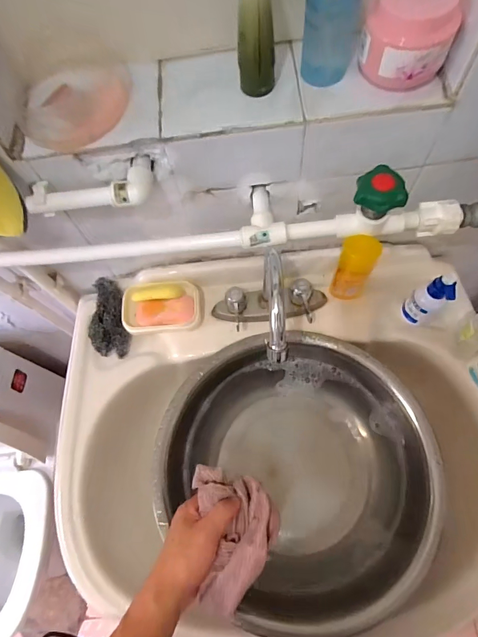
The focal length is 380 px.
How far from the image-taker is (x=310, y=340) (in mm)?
596

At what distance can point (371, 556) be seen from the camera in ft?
1.72

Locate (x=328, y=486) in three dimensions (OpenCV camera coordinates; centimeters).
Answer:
(14.0, 26.3, 59.9)

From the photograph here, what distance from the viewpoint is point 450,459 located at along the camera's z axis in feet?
1.93

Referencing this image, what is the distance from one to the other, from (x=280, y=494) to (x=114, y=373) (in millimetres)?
327

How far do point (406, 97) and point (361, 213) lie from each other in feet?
0.40

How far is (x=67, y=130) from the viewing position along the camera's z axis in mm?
402

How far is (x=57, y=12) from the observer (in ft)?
1.43

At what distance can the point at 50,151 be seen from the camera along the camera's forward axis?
40.8 centimetres

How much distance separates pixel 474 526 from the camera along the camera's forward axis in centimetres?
53.8

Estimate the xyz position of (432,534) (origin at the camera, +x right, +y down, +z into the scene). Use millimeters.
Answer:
(238, 267, 472)

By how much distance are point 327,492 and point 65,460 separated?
39.7 cm

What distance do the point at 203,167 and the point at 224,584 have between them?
0.45 metres

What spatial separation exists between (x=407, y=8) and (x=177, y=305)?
0.44 metres

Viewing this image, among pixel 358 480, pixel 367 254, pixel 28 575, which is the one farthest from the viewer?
pixel 28 575

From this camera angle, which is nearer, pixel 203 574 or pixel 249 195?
pixel 203 574

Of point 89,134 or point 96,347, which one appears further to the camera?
point 96,347

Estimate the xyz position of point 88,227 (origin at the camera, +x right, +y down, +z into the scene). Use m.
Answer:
(-0.211, -0.128, 0.535)

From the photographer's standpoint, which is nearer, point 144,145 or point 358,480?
point 144,145

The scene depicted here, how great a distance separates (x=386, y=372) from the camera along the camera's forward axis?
1.839 ft

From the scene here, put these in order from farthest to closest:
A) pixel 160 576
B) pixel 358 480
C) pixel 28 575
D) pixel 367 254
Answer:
pixel 28 575 > pixel 358 480 > pixel 367 254 > pixel 160 576

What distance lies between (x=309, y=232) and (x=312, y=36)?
0.633 feet

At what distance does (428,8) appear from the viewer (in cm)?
34.7
